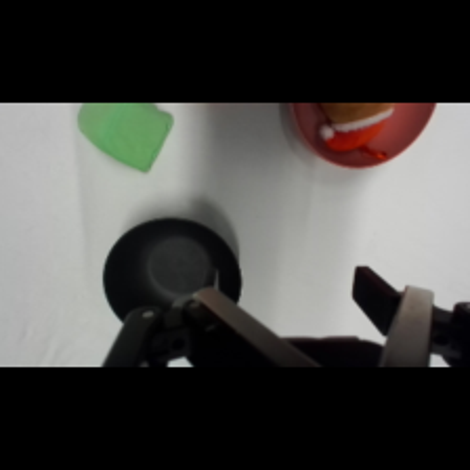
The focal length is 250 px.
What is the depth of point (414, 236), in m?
0.400
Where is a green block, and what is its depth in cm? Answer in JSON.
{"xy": [135, 135], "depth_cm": 30.8}
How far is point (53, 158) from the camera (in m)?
0.334
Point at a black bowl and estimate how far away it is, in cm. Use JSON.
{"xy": [158, 263], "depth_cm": 37.5}
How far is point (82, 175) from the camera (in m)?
0.342
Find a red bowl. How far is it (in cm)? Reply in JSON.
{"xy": [408, 120], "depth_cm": 31.2}
